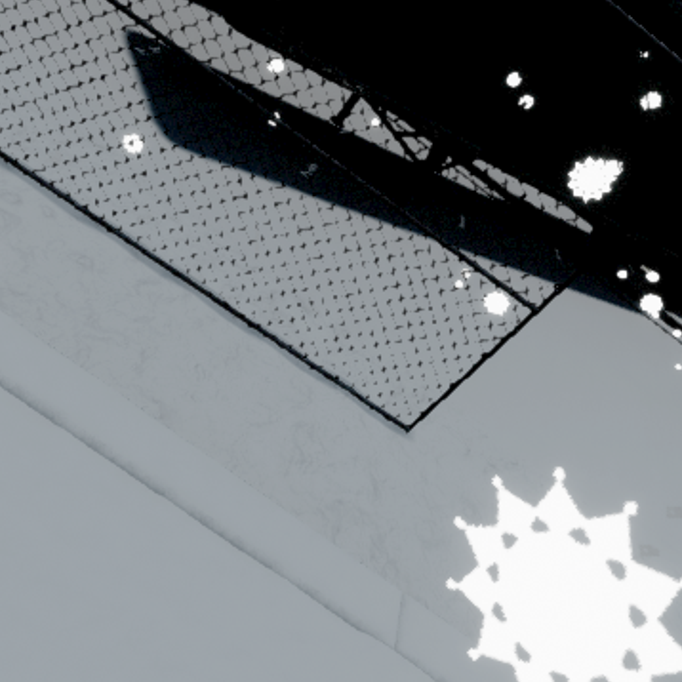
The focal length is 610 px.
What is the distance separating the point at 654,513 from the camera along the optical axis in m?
6.99

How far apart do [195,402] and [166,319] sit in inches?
26.8

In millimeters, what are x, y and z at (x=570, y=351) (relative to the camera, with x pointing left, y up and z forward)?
(-3314, -108, 9127)

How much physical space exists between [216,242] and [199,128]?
240cm

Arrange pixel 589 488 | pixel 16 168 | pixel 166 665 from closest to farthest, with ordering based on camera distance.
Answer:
1. pixel 166 665
2. pixel 16 168
3. pixel 589 488

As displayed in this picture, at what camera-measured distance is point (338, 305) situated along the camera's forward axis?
5.87 metres

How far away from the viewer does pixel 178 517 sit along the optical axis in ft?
9.70

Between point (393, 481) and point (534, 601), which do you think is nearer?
point (534, 601)

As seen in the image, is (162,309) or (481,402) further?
(481,402)

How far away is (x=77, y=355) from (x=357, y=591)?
6.54 ft

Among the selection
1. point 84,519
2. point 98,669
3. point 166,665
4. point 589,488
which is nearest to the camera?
point 98,669

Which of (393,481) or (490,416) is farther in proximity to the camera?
(490,416)

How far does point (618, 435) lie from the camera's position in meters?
7.94

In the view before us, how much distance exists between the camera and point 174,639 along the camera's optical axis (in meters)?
2.59

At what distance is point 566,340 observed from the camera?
939cm

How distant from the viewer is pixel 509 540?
4.77m

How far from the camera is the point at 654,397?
1002 centimetres

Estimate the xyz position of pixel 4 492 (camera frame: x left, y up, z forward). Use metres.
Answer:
(1.40, -0.62, 2.53)

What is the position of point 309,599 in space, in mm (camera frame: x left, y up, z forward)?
(167, -1258, 3128)

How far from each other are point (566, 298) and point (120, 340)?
30.0 ft

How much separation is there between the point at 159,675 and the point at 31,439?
114cm

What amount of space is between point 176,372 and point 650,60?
24.6ft

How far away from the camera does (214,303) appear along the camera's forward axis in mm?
4492
